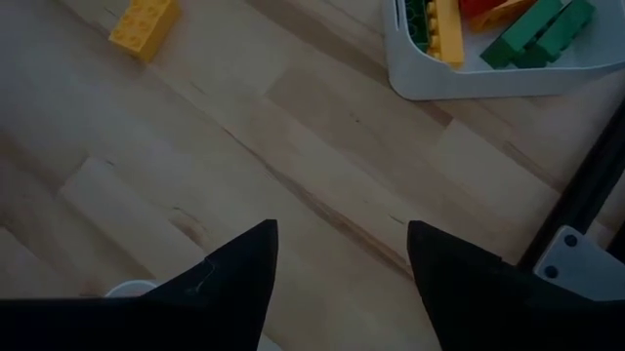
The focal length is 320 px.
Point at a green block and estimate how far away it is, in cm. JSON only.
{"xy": [506, 48], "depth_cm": 26.9}
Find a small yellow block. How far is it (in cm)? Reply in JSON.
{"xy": [150, 16], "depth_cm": 28.3}
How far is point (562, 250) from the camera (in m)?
0.24
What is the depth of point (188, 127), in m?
0.29
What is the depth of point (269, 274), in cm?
9.4
